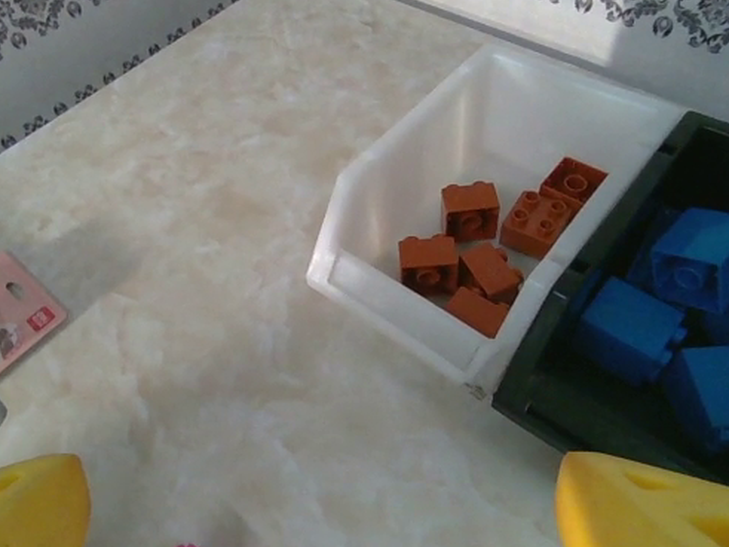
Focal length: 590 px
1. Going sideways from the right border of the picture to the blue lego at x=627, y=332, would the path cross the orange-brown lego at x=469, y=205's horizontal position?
no
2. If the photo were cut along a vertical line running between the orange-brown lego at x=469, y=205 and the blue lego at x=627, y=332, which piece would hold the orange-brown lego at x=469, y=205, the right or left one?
left
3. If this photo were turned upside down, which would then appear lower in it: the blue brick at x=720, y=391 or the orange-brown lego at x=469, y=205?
the orange-brown lego
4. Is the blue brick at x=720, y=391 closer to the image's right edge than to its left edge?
yes
